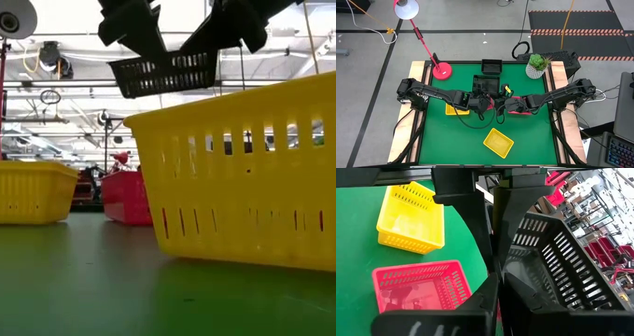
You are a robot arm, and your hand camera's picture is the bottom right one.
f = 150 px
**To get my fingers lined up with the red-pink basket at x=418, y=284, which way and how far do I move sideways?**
Roughly 13.3 centimetres left for the red-pink basket at x=418, y=284.

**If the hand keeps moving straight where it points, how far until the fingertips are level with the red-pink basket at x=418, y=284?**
The red-pink basket at x=418, y=284 is 14.0 centimetres ahead.

